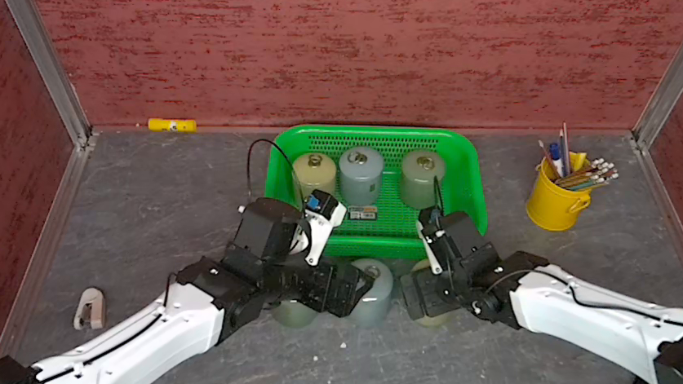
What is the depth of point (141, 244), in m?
1.061
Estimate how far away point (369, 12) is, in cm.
104.6
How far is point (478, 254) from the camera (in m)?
0.719
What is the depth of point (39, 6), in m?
1.040
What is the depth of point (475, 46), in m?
1.111
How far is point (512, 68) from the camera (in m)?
1.147
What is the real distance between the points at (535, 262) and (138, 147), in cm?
84.7
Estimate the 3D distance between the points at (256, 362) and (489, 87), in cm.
69.7
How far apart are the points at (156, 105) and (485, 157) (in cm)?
68.5
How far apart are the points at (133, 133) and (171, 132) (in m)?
0.079
